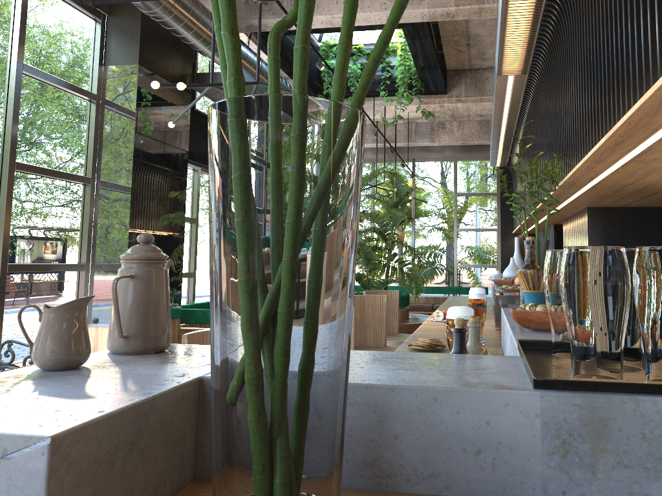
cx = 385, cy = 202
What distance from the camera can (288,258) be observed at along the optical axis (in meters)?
0.64

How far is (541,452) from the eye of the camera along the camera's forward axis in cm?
80

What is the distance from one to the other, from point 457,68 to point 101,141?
5462 mm

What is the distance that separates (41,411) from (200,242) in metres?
7.32

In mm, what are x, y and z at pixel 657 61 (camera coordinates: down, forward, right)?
(-559, 2281, 1078)

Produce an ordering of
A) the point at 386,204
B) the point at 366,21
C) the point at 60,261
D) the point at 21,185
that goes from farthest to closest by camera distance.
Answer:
1. the point at 386,204
2. the point at 366,21
3. the point at 60,261
4. the point at 21,185

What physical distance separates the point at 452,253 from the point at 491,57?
5566 mm

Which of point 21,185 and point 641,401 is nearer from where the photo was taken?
point 641,401

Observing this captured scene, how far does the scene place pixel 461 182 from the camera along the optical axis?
1320 centimetres

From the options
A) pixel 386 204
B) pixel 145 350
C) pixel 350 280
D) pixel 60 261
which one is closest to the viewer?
pixel 350 280

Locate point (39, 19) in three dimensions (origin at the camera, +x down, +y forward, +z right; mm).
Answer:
(-1571, 4920, -2968)

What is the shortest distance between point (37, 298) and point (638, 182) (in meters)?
5.06

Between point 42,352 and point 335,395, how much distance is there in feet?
1.80

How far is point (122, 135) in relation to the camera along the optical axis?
554 cm

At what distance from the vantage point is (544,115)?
6.32 metres

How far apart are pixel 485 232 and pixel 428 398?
12.4 metres

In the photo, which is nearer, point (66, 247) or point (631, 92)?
point (631, 92)

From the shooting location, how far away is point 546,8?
4.72 m

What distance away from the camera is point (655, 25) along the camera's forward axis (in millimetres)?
2296

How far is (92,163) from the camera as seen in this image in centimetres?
549

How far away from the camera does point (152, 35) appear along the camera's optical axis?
5.83 m

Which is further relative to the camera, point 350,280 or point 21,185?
point 21,185

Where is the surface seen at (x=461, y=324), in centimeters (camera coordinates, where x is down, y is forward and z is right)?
(26, 120, 16)
